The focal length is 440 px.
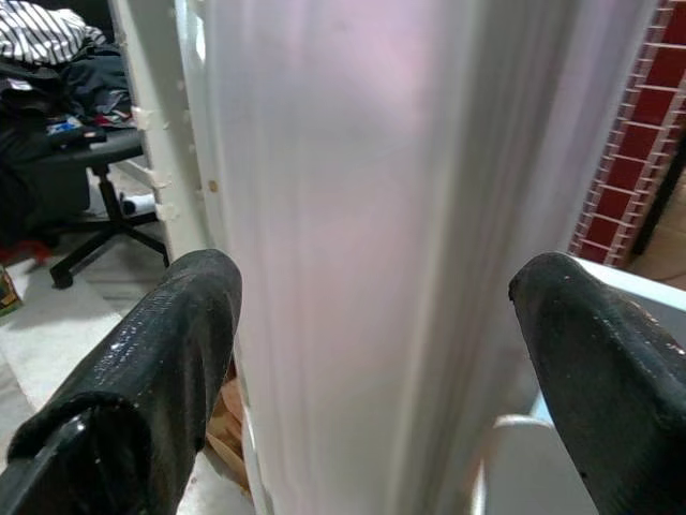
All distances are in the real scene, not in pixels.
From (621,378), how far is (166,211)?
91.0 cm

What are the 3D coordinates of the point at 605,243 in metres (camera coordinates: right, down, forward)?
(0.433, -0.014, 0.700)

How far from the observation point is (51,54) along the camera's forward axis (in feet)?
3.602

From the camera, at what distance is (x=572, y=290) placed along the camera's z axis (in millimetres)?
79

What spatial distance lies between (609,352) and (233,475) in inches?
35.60

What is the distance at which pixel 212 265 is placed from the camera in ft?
0.289

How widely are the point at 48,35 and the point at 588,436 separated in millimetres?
1433

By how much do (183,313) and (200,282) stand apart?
0.036 ft

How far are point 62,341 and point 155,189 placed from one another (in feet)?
1.782

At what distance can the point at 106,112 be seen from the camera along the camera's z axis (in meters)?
1.136

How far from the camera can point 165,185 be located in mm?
854

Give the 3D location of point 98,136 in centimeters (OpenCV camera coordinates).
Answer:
(-62.7, -29.5, 109.7)

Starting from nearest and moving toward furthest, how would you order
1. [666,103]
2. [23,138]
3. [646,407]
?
[646,407] < [666,103] < [23,138]

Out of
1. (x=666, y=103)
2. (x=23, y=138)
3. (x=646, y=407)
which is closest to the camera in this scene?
(x=646, y=407)

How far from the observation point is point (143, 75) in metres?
0.756

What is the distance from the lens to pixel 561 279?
0.273 ft

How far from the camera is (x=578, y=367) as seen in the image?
7.6 cm

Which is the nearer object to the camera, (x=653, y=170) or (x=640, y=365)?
(x=640, y=365)

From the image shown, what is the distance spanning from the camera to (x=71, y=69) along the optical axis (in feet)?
3.647

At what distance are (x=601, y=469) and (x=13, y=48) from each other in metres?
1.409

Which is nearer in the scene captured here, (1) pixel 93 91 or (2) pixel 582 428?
(2) pixel 582 428

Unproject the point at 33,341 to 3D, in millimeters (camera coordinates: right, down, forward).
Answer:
(-786, 229, 1086)

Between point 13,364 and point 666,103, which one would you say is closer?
point 666,103
